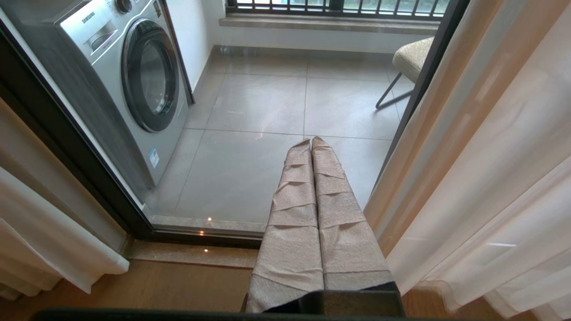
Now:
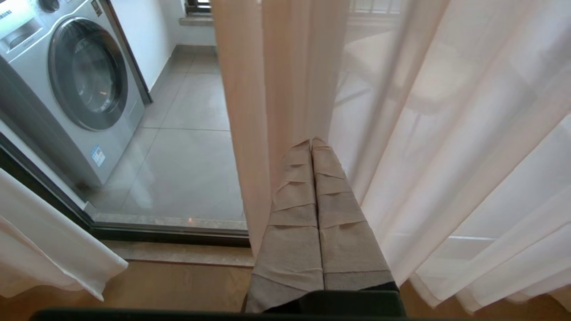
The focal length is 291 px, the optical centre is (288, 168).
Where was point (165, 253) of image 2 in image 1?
[226, 256]
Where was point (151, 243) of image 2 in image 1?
[211, 246]
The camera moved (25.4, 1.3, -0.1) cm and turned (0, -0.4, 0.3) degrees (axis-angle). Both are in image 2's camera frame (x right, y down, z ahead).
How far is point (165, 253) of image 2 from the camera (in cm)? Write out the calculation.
Same point in image 1: (226, 256)
Lens distortion: small
With the camera's turn undone = (226, 256) rotated by (0, 0.4, -0.3) degrees = (229, 256)
Shift in x = 229 - 165 = 64 px
Pixels from centre = 229 - 288 = -59 px
Depth = (focal length * move right - pixels from centre * move ahead) / shift = (291 * 25.4 - (-59) * (-0.1)) / 64 = (7391.4 - 5.9) / 64 = 7385.5 / 64 = 115.4 cm
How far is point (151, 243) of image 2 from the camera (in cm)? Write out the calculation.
Same point in image 1: (211, 246)
Lens distortion: small
With the camera's turn undone = (211, 246) rotated by (0, 0.4, -0.3) degrees = (214, 246)
Shift in x = 214 - 151 = 63 px
Pixels from centre = 214 - 288 = -74 px
Depth = (focal length * move right - pixels from centre * move ahead) / shift = (291 * 25.4 - (-74) * (-0.1)) / 63 = (7391.4 - 7.4) / 63 = 7384 / 63 = 117.2 cm
